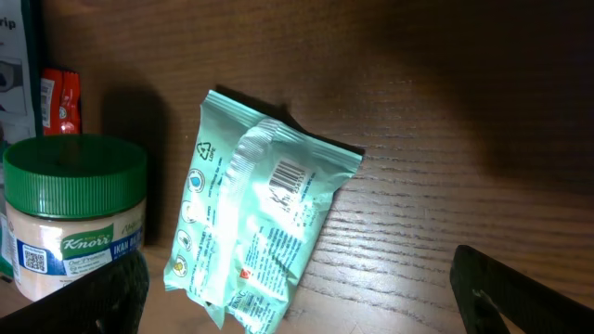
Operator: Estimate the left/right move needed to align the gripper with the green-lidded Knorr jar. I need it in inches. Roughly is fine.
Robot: left: 4
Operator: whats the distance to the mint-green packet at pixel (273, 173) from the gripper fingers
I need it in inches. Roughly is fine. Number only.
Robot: 2
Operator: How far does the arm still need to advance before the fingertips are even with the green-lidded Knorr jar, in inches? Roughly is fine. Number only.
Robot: 2
